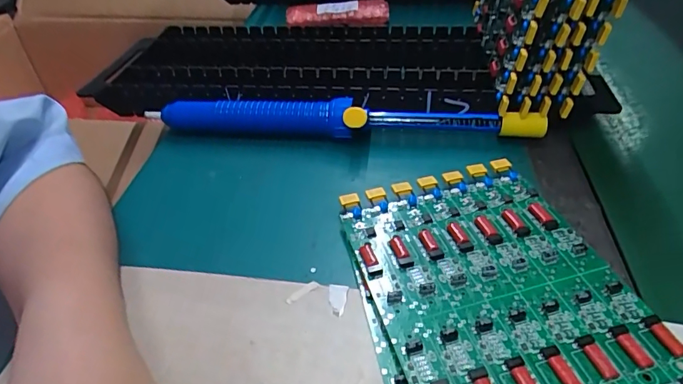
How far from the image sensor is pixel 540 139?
35.7 cm

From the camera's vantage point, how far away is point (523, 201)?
0.30 m

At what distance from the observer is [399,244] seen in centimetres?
27.8

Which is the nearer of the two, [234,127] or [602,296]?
[602,296]

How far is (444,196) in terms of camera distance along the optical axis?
31.2 centimetres

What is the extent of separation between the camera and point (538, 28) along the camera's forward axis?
0.32 m

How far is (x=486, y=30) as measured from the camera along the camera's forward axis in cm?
43.6

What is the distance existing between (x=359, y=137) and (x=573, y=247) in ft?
0.57

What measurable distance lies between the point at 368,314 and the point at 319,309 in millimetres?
27

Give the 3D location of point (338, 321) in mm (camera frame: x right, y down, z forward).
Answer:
(-2, 71, 253)

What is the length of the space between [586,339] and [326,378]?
0.13 meters

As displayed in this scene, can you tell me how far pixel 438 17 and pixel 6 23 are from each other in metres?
0.76

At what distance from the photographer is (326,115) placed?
0.37 metres

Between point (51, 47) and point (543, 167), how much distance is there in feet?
2.99

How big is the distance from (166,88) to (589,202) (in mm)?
344

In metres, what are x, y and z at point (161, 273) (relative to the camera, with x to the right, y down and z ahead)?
(-0.109, 0.049, 0.280)

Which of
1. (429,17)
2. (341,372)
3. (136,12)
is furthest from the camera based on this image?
(136,12)

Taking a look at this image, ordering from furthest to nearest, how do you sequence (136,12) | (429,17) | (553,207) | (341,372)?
(136,12) > (429,17) > (553,207) > (341,372)

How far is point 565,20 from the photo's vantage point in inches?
12.25

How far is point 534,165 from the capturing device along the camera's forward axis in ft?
1.13

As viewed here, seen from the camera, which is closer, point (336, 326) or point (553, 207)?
point (336, 326)

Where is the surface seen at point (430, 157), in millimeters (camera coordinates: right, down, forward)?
(68, -26, 357)

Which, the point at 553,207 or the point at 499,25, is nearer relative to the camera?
the point at 553,207
